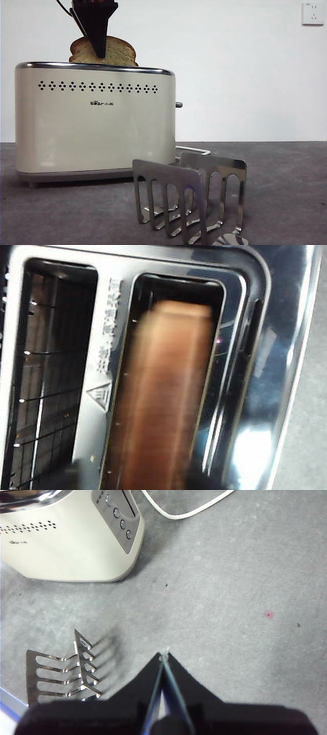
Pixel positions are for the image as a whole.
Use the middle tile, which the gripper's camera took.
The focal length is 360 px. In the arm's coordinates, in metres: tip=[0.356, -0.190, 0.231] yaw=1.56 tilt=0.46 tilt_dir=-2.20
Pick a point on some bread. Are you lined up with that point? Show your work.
Bread: pixel (158, 436)
Going straight down, the gripper lands at: (150, 468)
Gap right in the image ≈ 0.003 m
Gap up in the image ≈ 0.013 m
Image right, in the arm's axes = (cos(yaw), sin(yaw)) = (cos(1.56), sin(1.56)) = (0.011, 1.000)
Image up, in the arm's axes = (-sin(yaw), cos(yaw)) = (-1.000, 0.011)
Move = gap right * image right + gap up * image up = 0.003 * (0.011, 1.000) + 0.013 * (-1.000, 0.011) = (-0.013, 0.003) m
Target = tip + move = (0.356, -0.190) + (-0.013, 0.003) = (0.343, -0.187) m
Length of the move = sqrt((-0.013)^2 + 0.003^2) = 0.013 m
Lined up (within 0.02 m)? 0.013 < 0.02, so yes
